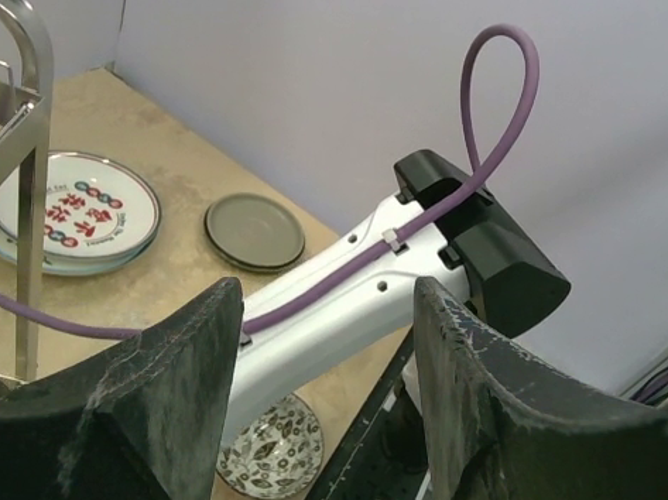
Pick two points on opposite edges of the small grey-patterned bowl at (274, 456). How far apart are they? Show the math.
Real span ≈ 10.2 cm
Edges: (236, 490), (318, 422)
Apparent span = √((318 - 236)² + (490 - 422)²) = 107 px
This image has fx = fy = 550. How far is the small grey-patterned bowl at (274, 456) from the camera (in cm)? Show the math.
Depth = focal length · real span / apparent span = 550 · 10.2 / 107 = 52.4 cm
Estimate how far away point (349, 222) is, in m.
0.909
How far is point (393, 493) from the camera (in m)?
0.596
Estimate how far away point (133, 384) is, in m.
0.076
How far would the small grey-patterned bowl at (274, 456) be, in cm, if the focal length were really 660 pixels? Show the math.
Depth = focal length · real span / apparent span = 660 · 10.2 / 107 = 62.9 cm
